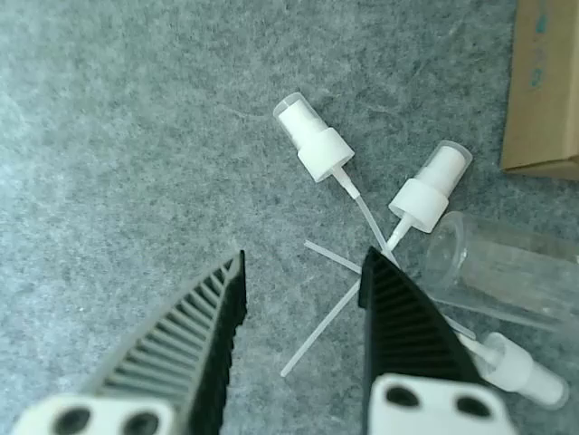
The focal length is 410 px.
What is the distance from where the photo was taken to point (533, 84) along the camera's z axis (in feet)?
0.563

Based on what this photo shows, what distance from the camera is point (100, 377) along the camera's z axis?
0.083 metres

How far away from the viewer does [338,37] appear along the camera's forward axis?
0.191m

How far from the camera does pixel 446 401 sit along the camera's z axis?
0.239 ft

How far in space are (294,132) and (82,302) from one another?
0.129 meters

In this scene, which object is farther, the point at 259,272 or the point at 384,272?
the point at 259,272

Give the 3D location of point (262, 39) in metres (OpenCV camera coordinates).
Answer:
(-0.009, -0.081, 0.192)

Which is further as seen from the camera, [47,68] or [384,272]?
[47,68]

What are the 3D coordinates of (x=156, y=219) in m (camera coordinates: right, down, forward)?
(-0.060, 0.002, 0.197)

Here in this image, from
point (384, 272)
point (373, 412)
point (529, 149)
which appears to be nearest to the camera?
point (373, 412)

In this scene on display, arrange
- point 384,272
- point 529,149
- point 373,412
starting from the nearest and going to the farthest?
point 373,412
point 384,272
point 529,149

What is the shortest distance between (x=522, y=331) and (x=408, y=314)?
12.7cm

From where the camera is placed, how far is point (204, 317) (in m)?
0.103

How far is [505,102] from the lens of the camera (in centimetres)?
19.4

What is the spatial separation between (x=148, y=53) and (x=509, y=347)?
0.209 meters

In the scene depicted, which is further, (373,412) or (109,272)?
(109,272)

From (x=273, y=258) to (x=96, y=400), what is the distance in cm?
12.6

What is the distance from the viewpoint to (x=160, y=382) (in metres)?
0.082

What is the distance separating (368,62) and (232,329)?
0.139 metres

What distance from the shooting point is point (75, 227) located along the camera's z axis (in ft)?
0.646

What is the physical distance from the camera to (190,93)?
0.194m

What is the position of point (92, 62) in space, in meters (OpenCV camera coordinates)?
(-0.089, -0.071, 0.194)

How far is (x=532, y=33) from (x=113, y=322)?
0.230 m
